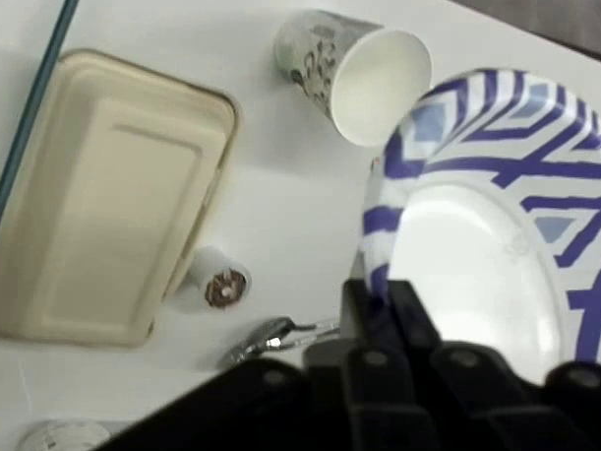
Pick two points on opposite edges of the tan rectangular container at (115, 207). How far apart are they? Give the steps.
Physical size ≈ 21.7 cm
Edges: (60, 344), (155, 72)
Size in pixels = √((155 - 60)² + (344 - 72)²) = 288 px
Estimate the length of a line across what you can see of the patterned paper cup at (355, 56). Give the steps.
Physical size ≈ 7.0 cm
Edges: (316, 105), (381, 25)
Size in pixels = √((381 - 316)² + (105 - 25)²) = 103 px
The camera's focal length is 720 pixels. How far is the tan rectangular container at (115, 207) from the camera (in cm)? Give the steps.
Depth = focal length × physical size / size in pixels = 720 × 21.7 / 288 = 54.2 cm
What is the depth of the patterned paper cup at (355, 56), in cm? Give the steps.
Depth = focal length × physical size / size in pixels = 720 × 7.0 / 103 = 48.9 cm
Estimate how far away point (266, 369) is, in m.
0.120
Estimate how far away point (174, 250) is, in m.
0.560
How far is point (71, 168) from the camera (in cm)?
48.7
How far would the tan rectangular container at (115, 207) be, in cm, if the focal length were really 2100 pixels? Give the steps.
Depth = focal length × physical size / size in pixels = 2100 × 21.7 / 288 = 158.2 cm
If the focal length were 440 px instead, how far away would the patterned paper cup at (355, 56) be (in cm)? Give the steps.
Depth = focal length × physical size / size in pixels = 440 × 7.0 / 103 = 29.9 cm
